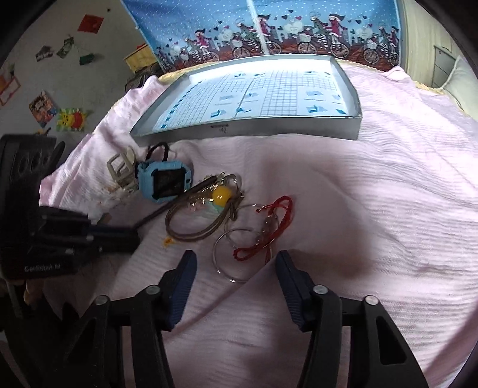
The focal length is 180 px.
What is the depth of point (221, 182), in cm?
17.7
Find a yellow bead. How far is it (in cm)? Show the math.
Location: (221, 194)
Edges: (215, 204), (227, 186)
Apparent size = √((227 - 215)² + (204 - 186)²) = 22 px
Actual size ≈ 1.8 cm
Depth = focal length · actual size / apparent size = 180 · 1.8 / 22 = 14.7 cm
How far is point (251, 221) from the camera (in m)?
0.150
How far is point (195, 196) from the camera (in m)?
0.175
